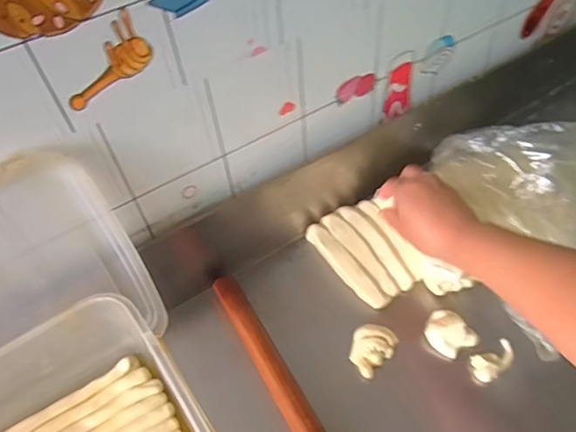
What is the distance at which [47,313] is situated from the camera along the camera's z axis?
49.2cm

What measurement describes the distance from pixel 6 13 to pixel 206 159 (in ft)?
0.73

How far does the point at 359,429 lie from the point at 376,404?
3.0cm

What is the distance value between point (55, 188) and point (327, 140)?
0.992 feet

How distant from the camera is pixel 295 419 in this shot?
46.4 centimetres

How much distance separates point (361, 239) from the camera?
1.912ft

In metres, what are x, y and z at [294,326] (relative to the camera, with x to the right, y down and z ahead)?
(0.008, 0.123, 0.550)

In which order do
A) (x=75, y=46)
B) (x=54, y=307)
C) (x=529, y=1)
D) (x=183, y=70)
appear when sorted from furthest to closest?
(x=529, y=1) → (x=54, y=307) → (x=183, y=70) → (x=75, y=46)

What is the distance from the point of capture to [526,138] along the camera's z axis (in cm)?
54.7

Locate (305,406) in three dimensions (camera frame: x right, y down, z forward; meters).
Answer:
(0.017, 0.185, 0.477)

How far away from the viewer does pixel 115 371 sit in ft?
1.68

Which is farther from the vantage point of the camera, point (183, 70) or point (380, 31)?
point (380, 31)

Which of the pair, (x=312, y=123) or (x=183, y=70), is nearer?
(x=183, y=70)

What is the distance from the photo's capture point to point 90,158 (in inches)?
16.87

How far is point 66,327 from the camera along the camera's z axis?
17.82 inches

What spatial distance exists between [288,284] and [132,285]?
177 mm

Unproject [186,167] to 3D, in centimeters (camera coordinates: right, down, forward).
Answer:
(-10.3, -5.0, 50.4)

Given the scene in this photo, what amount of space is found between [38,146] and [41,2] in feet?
0.37

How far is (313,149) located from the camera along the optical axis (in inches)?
23.18

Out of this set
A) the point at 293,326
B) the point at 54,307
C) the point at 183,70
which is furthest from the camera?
the point at 293,326

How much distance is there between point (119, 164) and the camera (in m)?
0.45

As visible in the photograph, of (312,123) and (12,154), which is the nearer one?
(12,154)

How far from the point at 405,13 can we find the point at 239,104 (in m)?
0.21
